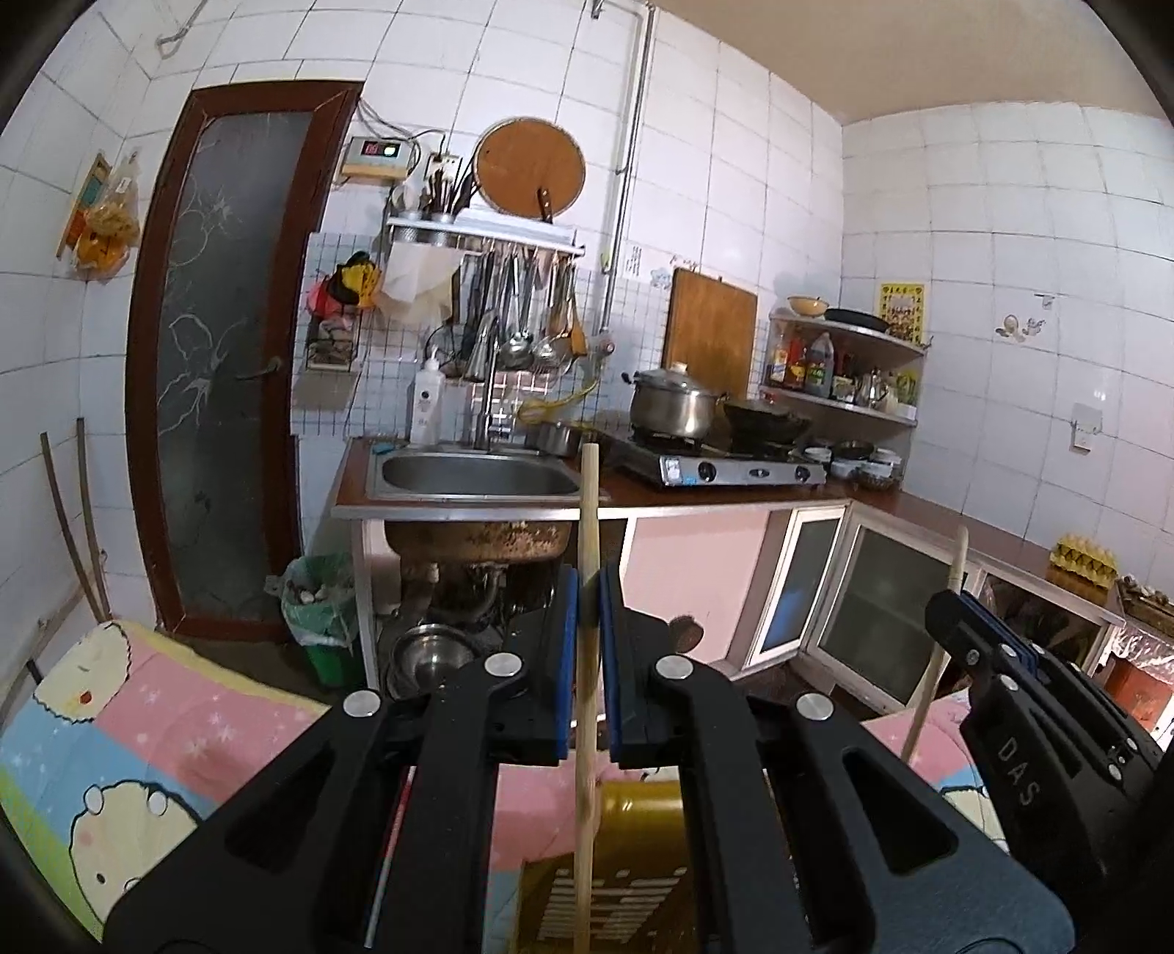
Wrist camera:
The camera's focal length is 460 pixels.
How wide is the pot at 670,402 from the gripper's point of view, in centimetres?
Something like 23 cm.

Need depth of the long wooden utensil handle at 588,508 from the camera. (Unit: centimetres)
Approximately 14 cm.

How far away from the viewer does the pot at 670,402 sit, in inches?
47 in or so.

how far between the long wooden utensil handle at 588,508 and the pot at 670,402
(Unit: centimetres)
Around 109 cm, point to point.

